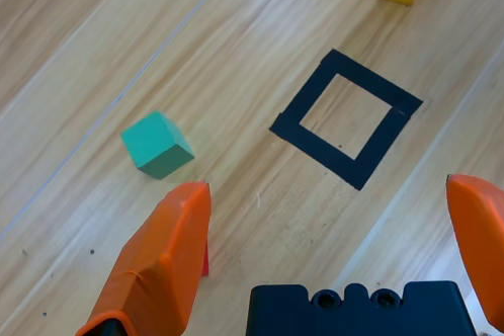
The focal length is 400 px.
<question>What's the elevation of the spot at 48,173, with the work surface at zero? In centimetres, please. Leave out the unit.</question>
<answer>0.0</answer>
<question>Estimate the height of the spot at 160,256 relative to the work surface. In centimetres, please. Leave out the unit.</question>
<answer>25.1</answer>
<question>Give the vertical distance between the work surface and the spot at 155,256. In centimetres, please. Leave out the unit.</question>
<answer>25.1</answer>
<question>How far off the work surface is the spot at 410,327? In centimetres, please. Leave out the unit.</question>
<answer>26.5</answer>
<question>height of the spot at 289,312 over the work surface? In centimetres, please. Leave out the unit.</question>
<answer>26.4</answer>
